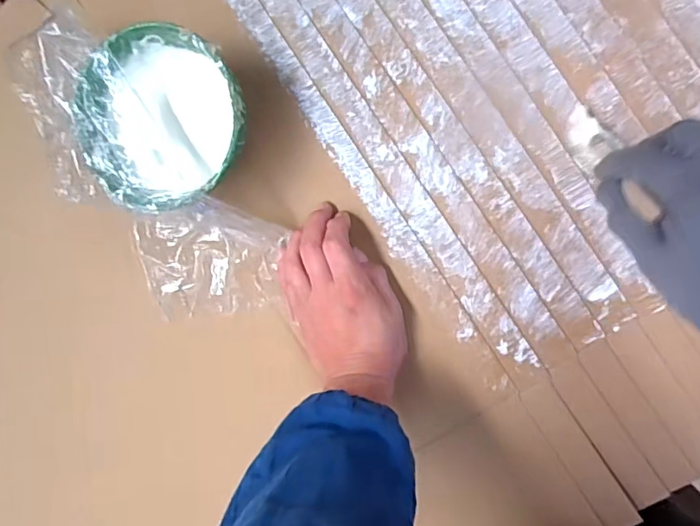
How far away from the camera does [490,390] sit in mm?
432

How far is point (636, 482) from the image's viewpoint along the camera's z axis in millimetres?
424

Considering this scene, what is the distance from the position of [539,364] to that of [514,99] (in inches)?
8.28

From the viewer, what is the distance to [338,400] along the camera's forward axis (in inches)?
14.09

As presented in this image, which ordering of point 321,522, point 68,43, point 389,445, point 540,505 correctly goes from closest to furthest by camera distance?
point 321,522 → point 389,445 → point 68,43 → point 540,505

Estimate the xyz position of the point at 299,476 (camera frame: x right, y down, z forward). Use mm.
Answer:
(-29, 124, 309)

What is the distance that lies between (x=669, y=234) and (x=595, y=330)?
0.154m

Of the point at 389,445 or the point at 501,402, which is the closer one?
the point at 389,445

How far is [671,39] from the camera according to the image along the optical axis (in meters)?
0.398

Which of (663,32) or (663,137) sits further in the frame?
(663,32)

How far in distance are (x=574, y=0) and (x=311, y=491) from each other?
396 millimetres

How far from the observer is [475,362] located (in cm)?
43.3

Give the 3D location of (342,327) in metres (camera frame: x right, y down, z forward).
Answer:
(-0.006, 0.050, 0.409)

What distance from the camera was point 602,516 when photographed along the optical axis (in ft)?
1.396

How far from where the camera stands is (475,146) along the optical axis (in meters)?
0.419

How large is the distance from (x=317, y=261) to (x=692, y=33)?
12.98 inches

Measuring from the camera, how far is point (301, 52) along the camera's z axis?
1.425 feet

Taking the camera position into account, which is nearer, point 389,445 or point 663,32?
point 389,445

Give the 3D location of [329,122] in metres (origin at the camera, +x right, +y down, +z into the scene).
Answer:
(-0.017, -0.115, 0.434)

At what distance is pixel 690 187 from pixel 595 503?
279 mm

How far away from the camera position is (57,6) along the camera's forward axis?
0.484 metres

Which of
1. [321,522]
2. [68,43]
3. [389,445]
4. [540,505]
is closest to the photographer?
[321,522]

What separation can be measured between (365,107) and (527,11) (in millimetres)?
144
